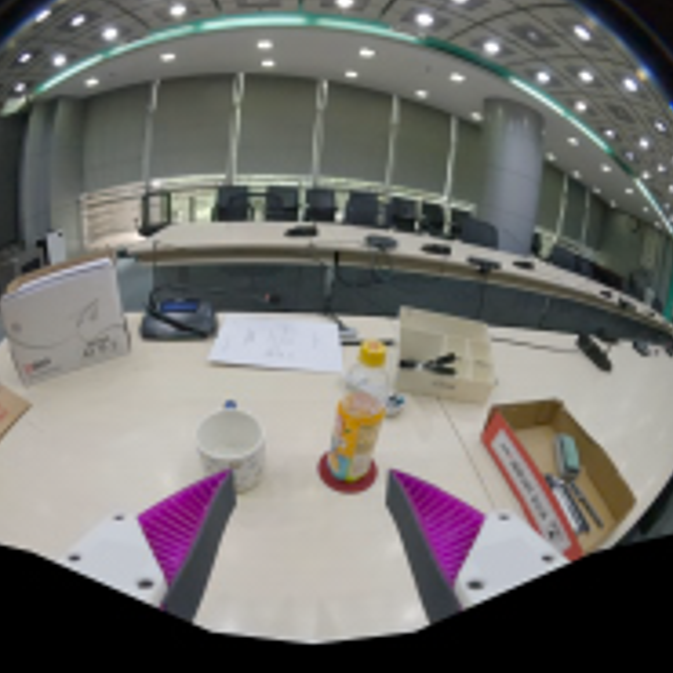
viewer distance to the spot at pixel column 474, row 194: 19.1 ft.
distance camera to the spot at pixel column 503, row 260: 7.9 ft.
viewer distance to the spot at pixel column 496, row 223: 12.8 ft.
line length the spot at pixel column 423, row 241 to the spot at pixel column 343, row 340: 6.3 ft.
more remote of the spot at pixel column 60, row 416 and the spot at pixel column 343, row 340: The spot at pixel column 343, row 340.
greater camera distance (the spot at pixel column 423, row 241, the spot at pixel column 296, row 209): The spot at pixel column 296, row 209.
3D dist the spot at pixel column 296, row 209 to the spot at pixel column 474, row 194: 12.9 ft.
